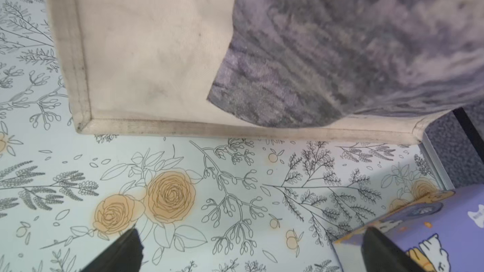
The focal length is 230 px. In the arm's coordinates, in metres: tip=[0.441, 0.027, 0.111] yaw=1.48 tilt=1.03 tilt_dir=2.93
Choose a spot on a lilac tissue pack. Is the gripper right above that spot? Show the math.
Lilac tissue pack: at (468, 243)
Where the gripper would land: (223, 250)
Gap right in the image ≈ 0.161 m
Gap up in the image ≈ 0.004 m
Image right, in the arm's axes = (cos(yaw), sin(yaw)) = (cos(1.48), sin(1.48)) = (0.091, 0.996)
Image up, in the arm's axes = (-sin(yaw), cos(yaw)) = (-0.996, 0.091)
Move = gap right × image right + gap up × image up = 0.161 × (0.091, 0.996) + 0.004 × (-0.996, 0.091) = (0.011, 0.161) m
Target = tip + move = (0.441, 0.027) + (0.011, 0.161) = (0.452, 0.188) m
Distance to move = √(0.011² + 0.161²) = 0.161 m
Lined up (within 0.02 m)? 0.161 ≥ 0.02, so no
